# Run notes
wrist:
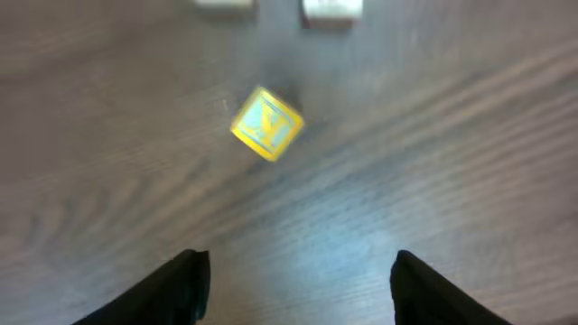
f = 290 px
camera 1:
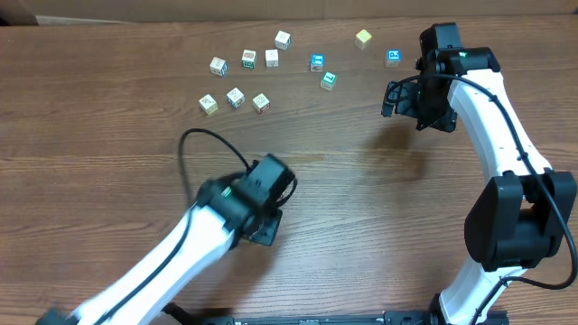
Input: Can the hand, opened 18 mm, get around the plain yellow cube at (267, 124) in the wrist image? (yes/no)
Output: no
